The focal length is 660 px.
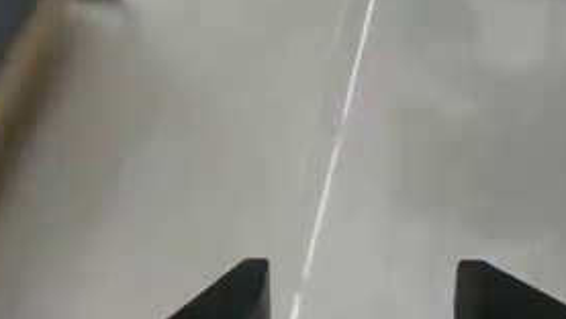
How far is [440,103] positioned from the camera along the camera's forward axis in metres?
0.342

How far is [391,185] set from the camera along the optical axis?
0.324 meters

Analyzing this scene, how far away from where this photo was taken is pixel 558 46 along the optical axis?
0.348m

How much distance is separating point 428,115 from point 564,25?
9.3 centimetres

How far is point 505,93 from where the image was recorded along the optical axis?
1.114 ft

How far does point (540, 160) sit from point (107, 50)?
9.78 inches

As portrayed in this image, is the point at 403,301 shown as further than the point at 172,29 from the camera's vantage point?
No

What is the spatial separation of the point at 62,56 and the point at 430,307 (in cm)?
25.4

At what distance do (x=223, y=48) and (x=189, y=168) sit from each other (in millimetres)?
78

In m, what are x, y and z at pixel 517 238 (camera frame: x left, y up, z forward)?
(-0.109, -0.036, 0.302)

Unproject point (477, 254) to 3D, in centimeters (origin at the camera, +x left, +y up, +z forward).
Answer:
(-9.0, -4.4, 30.1)

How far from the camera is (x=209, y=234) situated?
0.326 meters

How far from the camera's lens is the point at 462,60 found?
0.352m

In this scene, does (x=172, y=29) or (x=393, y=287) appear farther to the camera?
(x=172, y=29)

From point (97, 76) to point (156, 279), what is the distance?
0.432 ft

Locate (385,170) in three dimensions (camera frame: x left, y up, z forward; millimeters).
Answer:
(-51, -6, 329)

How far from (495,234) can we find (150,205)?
170 millimetres

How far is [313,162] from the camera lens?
336 mm

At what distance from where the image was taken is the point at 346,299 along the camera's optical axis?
301 millimetres

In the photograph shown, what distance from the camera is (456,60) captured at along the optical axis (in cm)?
35.3
